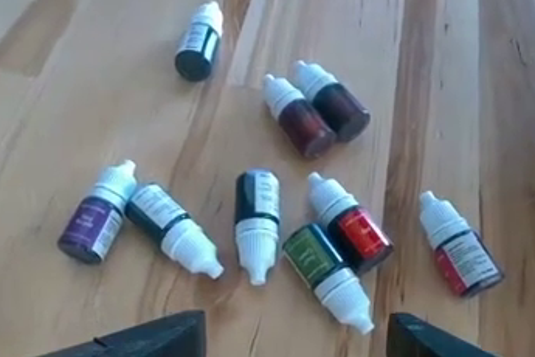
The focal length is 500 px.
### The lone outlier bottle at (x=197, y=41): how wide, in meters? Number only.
0.020

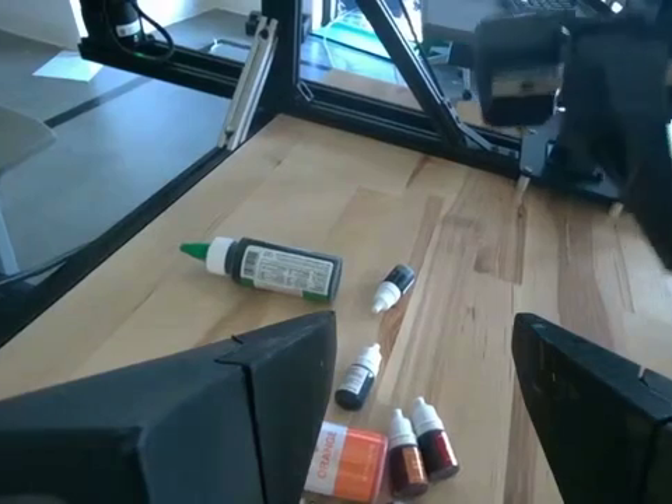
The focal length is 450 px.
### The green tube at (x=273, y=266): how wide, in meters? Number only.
0.034

